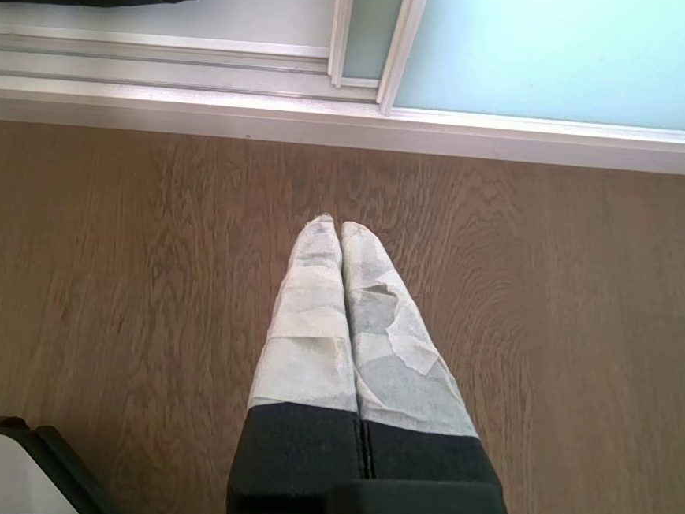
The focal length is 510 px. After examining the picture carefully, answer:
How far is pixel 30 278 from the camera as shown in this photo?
643mm

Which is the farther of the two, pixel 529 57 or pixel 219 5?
pixel 219 5

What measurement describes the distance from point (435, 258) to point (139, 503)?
0.493m

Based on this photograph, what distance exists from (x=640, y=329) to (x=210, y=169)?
2.080ft

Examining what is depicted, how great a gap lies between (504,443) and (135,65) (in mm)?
703

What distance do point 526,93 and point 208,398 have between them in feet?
1.798

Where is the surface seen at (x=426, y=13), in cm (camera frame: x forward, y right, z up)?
(52.7, 8.3, 24.7)

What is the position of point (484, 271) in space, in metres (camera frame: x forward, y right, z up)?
(0.720, 0.193, -0.020)

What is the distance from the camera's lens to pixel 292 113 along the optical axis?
69.4cm

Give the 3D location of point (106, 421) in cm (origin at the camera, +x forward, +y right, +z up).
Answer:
(60.5, -29.6, -20.6)

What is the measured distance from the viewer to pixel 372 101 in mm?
700

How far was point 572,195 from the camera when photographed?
76.7cm

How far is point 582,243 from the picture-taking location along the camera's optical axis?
2.459 ft

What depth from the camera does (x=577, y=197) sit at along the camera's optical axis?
30.21 inches

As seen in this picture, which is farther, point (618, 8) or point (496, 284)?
point (496, 284)

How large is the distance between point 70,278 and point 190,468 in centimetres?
29.7

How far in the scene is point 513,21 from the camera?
53.6cm

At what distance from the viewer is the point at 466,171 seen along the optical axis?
759mm

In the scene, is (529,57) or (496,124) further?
(496,124)

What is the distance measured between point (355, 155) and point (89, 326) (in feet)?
1.444

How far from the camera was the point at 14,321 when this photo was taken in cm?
62.5
